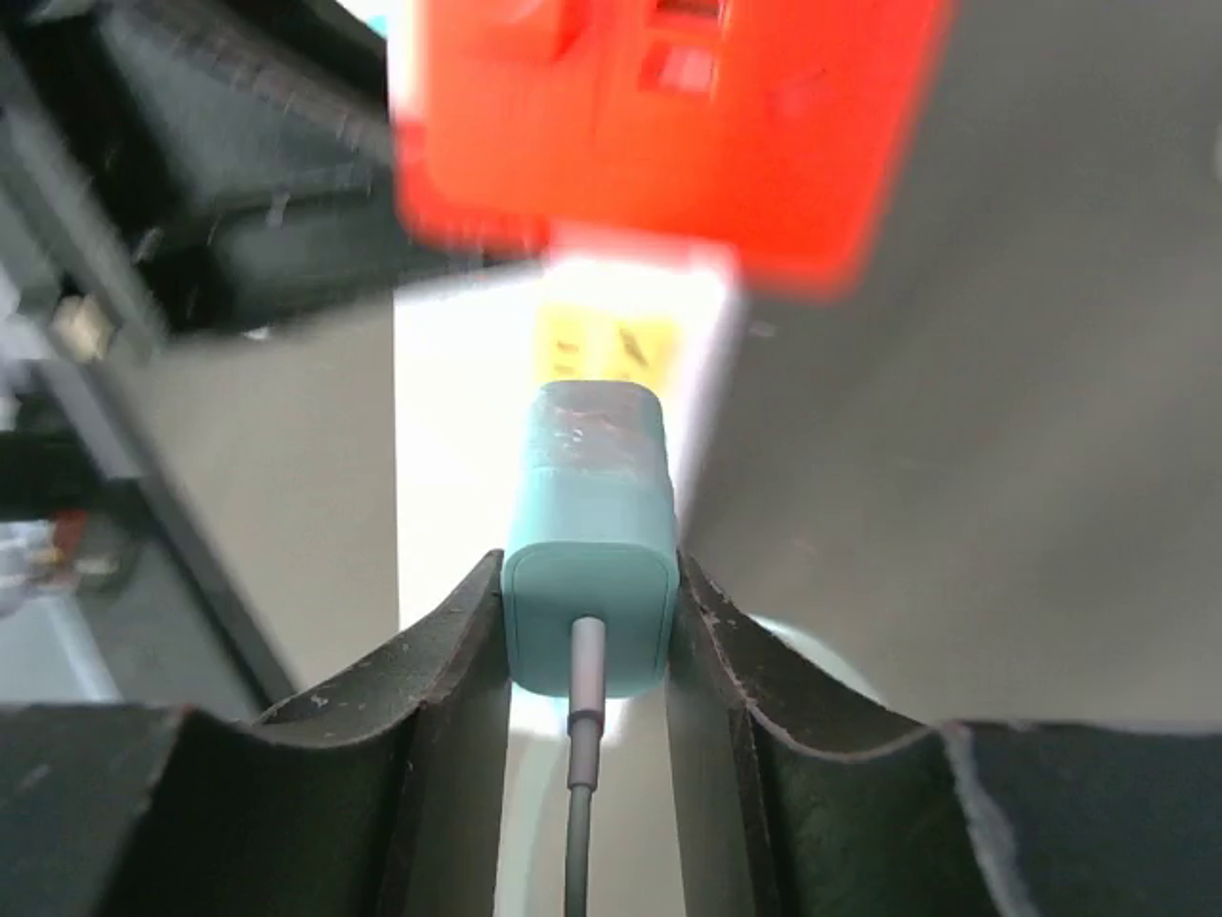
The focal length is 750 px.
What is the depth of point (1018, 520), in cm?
22.9
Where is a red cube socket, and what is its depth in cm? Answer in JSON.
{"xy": [732, 123], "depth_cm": 9.4}
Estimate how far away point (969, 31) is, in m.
0.23
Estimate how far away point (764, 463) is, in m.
0.27
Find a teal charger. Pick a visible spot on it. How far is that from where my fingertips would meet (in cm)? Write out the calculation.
Where the fingertips would meet: pixel (592, 566), depth: about 14.9 cm
Teal charger: pixel (592, 553), depth: about 11.2 cm
Ahead = object depth - fingertip depth = 11.2 - 14.9 = -3.7 cm
Right of the fingertips: about 0.1 cm
Down from the fingertips: about -0.7 cm
Total distance = sqrt(ahead^2 + right^2 + down^2) = sqrt((-3.7)^2 + 0.1^2 + (-0.7)^2) = 3.8 cm
